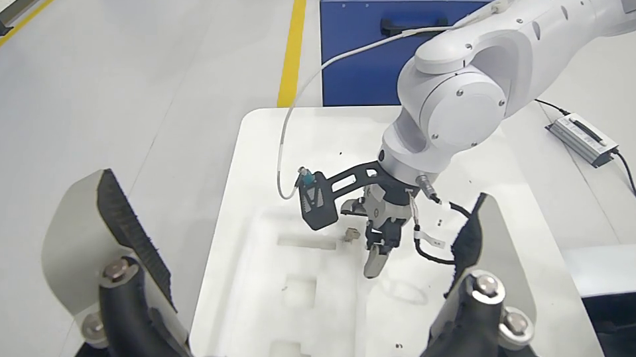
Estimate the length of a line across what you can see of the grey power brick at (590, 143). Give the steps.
True span ≈ 28.9 cm
Edges: (558, 118), (611, 160)
Span in pixels = sqrt((611 - 558)^2 + (160 - 118)^2) = 68 px
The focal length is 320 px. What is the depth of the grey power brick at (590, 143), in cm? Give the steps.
Distance = focal length * true span / span in pixels = 320 * 28.9 / 68 = 136.0 cm
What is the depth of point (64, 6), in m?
2.688
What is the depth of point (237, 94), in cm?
178.5
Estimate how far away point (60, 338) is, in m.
1.031
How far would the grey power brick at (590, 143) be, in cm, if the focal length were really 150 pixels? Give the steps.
Distance = focal length * true span / span in pixels = 150 * 28.9 / 68 = 63.8 cm
